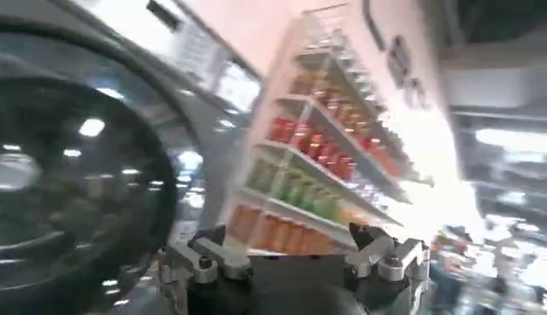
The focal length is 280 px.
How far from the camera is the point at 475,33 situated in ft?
14.942

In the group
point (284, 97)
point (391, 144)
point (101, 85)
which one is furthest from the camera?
point (391, 144)

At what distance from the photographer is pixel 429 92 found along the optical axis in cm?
456.3

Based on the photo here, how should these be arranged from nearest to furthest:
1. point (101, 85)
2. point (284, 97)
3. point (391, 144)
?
point (101, 85), point (284, 97), point (391, 144)

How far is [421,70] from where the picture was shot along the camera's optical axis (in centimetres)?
410.2

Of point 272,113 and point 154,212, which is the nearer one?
point 154,212

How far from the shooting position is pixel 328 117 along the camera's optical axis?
191.0 centimetres

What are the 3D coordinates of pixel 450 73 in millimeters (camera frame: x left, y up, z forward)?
(-2802, 1444, 4516)

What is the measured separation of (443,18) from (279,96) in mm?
3861

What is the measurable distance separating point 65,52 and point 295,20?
72.75 inches

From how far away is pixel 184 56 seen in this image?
57.4cm

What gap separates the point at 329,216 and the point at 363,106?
0.937m

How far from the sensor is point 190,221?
673 millimetres

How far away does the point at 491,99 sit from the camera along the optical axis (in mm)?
4674

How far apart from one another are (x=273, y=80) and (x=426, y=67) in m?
3.328

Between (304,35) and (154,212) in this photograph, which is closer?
(154,212)

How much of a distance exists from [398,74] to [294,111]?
7.620ft

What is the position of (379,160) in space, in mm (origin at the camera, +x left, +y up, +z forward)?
(-978, 25, 2706)

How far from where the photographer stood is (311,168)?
1.997 meters

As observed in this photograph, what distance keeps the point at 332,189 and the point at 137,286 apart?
193.4cm

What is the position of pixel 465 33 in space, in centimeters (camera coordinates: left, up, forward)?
(-299.1, 204.6, 444.1)

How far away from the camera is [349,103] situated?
7.146 ft

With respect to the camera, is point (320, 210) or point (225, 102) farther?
point (320, 210)
